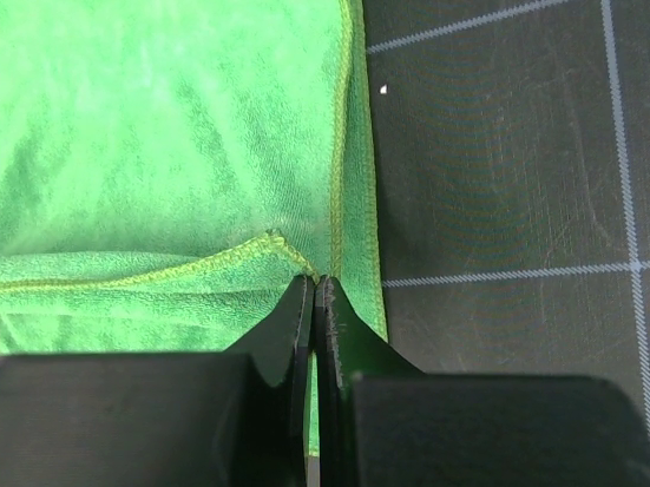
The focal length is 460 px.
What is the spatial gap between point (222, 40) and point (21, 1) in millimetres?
154

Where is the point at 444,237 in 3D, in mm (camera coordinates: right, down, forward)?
(53, -3, 205)

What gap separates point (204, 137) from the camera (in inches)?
9.43

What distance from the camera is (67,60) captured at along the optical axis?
10.74 inches

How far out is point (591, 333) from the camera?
0.610ft

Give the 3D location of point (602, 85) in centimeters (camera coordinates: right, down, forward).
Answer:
(10.8, -6.2, 17.7)

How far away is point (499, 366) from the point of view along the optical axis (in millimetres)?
201

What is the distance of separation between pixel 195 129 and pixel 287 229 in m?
0.07

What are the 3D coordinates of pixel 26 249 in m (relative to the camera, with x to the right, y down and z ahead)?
(-0.192, 0.004, 0.294)

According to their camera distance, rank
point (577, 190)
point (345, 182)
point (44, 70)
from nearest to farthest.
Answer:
1. point (577, 190)
2. point (345, 182)
3. point (44, 70)

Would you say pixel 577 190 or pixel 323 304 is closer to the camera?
pixel 323 304

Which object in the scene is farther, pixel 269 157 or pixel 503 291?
pixel 269 157

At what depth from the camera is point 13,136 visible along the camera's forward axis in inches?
11.56

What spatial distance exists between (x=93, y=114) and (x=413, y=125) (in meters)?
0.19

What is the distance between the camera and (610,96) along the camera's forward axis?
0.579ft

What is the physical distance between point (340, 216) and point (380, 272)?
33 mm

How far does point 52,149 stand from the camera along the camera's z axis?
283 mm

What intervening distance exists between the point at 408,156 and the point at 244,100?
0.09 meters

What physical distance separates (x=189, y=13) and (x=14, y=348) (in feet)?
0.84

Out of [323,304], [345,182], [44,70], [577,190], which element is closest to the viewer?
[323,304]

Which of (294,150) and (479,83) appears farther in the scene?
(294,150)

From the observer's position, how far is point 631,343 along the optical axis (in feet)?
0.59

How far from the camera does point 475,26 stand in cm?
19.3
